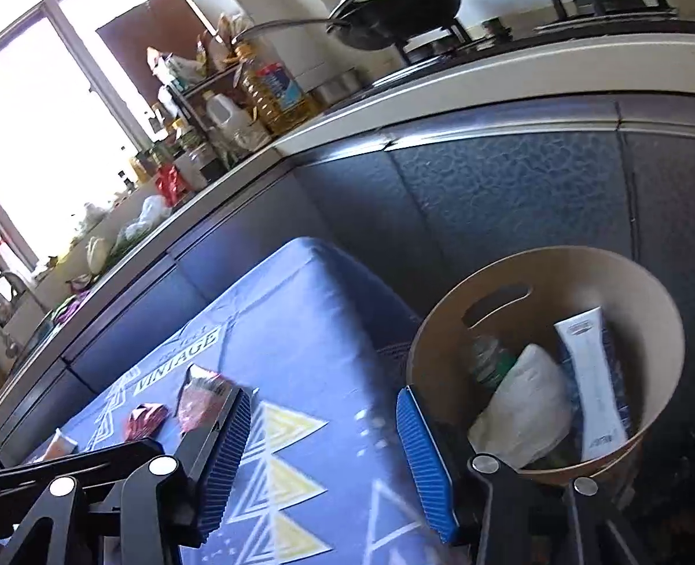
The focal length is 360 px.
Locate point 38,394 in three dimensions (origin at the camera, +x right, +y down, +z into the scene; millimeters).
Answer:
(-770, 264, 610)

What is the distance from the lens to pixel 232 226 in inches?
32.44

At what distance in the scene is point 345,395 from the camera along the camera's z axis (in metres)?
0.224

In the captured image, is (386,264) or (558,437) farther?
(386,264)

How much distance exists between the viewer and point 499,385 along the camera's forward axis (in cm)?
28.5

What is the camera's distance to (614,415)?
204mm

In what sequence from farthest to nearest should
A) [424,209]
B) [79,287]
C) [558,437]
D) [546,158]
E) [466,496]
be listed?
[79,287] → [424,209] → [546,158] → [558,437] → [466,496]

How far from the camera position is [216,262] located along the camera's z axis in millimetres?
818

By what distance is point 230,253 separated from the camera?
32.74 inches

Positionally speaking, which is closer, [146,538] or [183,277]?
[146,538]

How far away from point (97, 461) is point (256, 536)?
4.78 inches

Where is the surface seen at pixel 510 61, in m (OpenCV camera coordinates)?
(0.163, -0.220, 0.277)

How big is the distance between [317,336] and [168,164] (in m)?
1.129

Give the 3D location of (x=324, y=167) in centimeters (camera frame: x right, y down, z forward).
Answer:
(-4.8, -25.3, 75.3)

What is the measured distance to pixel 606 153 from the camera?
27.0 centimetres

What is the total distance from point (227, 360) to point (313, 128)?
49.0 centimetres

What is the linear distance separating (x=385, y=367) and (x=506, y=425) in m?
0.117

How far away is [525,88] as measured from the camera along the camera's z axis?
0.285 metres

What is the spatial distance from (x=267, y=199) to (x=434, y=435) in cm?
83.6

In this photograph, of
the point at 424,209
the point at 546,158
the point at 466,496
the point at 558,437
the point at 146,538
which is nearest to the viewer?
the point at 146,538

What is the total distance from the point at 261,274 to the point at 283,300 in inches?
3.99

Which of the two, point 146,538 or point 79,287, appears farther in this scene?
point 79,287

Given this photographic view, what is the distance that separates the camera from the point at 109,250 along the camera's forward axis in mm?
1027
